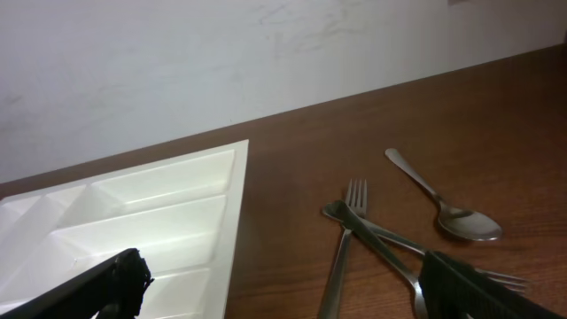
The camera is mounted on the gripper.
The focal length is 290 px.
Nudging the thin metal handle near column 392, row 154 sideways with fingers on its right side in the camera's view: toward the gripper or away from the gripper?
toward the gripper
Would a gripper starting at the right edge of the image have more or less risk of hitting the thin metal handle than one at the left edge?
more
